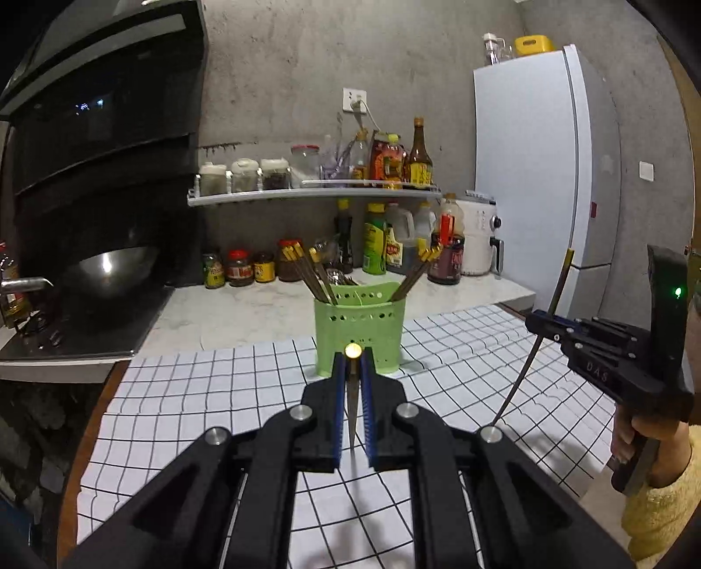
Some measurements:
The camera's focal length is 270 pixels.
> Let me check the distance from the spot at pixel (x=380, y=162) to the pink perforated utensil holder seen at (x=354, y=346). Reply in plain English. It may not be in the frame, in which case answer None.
None
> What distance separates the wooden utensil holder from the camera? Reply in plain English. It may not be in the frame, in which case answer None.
None
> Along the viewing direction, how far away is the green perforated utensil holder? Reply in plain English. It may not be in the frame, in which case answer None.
The z-distance from the camera to the green perforated utensil holder is 40.0 centimetres.
